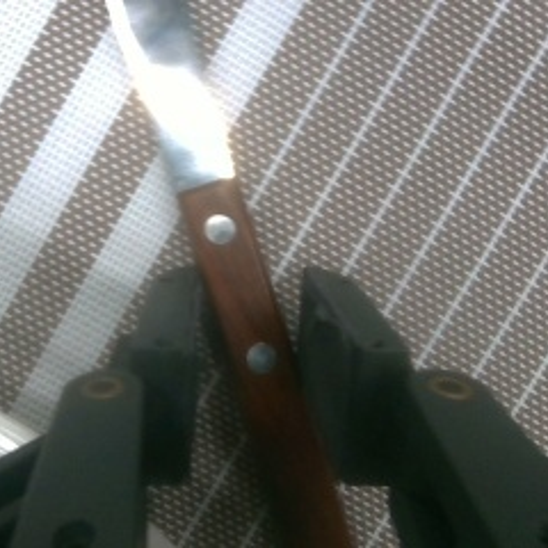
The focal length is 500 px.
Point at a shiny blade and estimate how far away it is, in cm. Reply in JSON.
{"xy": [197, 142], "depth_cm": 10.9}
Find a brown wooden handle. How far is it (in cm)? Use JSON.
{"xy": [307, 508], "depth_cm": 9.5}
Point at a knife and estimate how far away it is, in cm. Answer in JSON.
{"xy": [307, 478], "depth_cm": 9.4}
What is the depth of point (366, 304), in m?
0.08
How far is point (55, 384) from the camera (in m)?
0.12
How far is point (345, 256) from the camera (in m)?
0.12
